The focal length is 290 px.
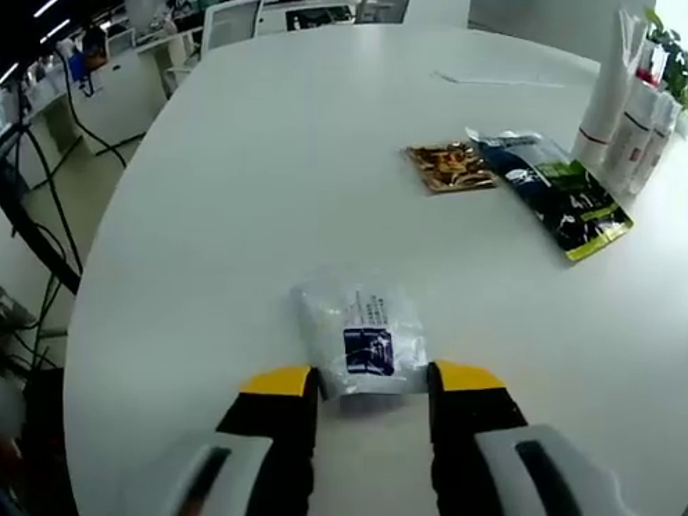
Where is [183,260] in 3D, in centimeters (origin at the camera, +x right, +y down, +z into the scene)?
(-11.1, 0.4, 18.2)

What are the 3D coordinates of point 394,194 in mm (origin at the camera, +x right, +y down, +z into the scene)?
(37, -46, 207)

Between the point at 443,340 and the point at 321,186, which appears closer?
the point at 443,340

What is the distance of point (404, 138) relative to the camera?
0.254 m

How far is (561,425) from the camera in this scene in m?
0.102

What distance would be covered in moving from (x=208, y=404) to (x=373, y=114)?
0.977 ft

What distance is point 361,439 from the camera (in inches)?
4.53

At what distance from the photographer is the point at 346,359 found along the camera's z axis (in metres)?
0.115

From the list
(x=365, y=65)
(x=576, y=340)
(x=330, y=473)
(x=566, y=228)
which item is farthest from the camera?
(x=365, y=65)

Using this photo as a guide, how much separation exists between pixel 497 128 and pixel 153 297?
355 millimetres

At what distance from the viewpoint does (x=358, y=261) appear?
0.569 ft

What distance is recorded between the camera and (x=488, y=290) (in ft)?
0.507

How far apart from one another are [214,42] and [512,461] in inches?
66.63

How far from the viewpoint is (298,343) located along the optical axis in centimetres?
14.5

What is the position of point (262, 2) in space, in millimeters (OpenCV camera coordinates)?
(-500, -1407, 1123)

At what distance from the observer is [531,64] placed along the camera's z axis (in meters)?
0.485

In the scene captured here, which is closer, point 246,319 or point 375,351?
point 375,351

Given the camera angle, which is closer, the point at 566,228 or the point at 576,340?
the point at 576,340

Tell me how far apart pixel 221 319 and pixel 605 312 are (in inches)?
9.49

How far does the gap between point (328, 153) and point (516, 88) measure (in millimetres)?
364

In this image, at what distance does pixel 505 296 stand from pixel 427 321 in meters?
0.051

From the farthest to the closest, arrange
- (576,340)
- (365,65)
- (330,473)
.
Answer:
(365,65)
(576,340)
(330,473)

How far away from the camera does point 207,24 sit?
37.07 inches
